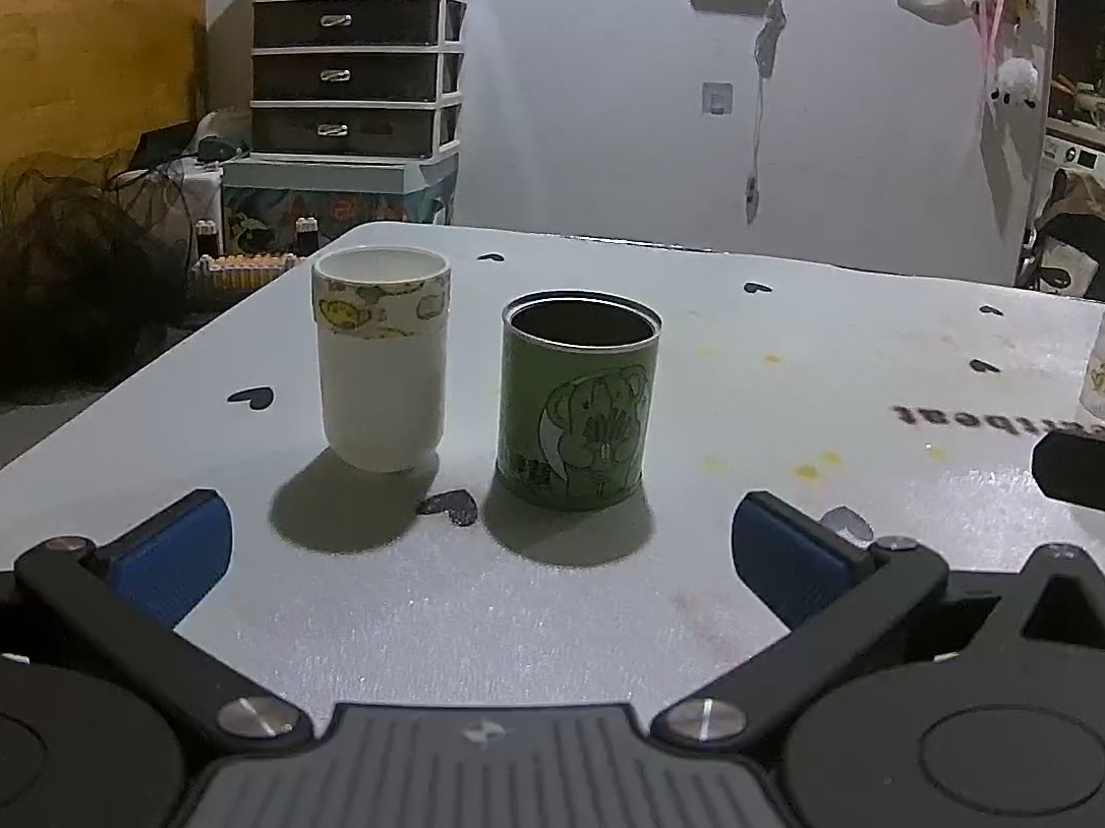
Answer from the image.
Would cropping away the left half of this picture keep the white cup in view? Answer: No.
Looking at a transparency of this image from the side where it reads correctly, is the white cup to the right or left? Answer: Left.
